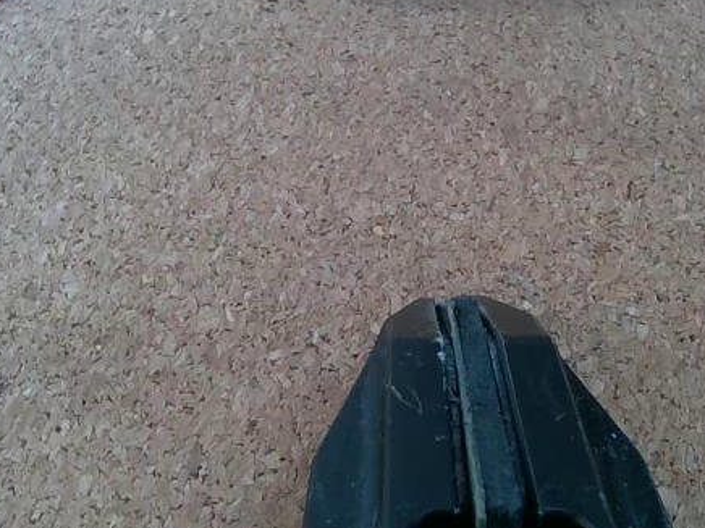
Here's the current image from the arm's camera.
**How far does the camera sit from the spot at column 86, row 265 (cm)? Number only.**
12.3

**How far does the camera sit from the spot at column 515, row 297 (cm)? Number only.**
10.7

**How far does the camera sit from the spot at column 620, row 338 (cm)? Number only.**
10.1

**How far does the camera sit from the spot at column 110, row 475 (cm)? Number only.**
10.2

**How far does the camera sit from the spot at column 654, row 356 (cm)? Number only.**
9.9

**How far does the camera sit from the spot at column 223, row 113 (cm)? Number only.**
13.7

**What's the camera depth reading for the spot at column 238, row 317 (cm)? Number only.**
11.3

